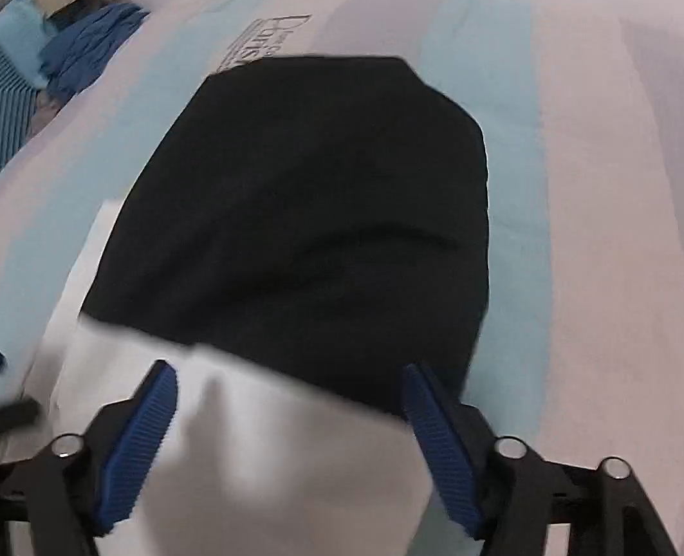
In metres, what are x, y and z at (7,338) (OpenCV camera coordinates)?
(-0.312, 0.060, 0.272)

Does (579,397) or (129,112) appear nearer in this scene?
(579,397)

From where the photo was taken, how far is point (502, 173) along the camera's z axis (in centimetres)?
27.7

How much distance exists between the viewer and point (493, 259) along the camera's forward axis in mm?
237

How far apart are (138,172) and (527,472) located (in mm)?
418

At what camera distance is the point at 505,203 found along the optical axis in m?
0.26

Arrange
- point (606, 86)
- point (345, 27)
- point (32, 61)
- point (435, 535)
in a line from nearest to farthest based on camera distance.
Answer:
point (435, 535) → point (606, 86) → point (345, 27) → point (32, 61)

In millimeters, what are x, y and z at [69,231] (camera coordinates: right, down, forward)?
(-279, -48, 338)

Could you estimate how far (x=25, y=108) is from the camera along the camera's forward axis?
0.57 meters

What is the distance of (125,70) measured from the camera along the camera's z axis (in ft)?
1.70

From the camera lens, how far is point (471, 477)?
2.82 inches

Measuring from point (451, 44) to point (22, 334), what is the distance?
21.30 inches

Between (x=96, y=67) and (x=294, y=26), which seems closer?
(x=294, y=26)

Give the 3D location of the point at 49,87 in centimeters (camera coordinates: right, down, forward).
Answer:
(-58.1, -39.1, 57.1)

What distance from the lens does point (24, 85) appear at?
0.55 metres

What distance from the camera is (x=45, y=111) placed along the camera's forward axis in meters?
0.57

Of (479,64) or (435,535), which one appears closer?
(435,535)

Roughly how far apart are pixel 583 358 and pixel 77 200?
1.578 ft

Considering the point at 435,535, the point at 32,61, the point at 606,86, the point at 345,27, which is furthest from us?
the point at 32,61

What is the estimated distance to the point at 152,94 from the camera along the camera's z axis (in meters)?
0.45

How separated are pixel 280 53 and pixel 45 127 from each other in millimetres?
469

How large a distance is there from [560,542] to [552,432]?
61 millimetres

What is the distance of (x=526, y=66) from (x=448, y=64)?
87mm
